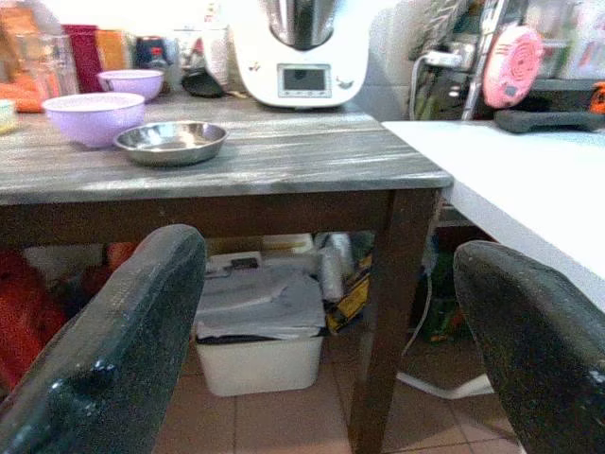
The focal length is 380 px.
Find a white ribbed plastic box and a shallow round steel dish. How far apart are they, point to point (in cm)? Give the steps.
White ribbed plastic box: at (266, 366), depth ~ 99.2 cm
Shallow round steel dish: at (149, 151), depth ~ 49.1 cm
Gap across the image ~ 47.1 cm
Depth gap = 99.2 - 49.1 = 50.1 cm
Straight-line distance = sqrt(gap across the image**2 + depth gap**2) = sqrt(47.1**2 + 50.1**2) = 68.8 cm
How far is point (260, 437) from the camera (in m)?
0.928
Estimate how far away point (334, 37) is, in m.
0.861
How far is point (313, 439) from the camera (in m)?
0.924
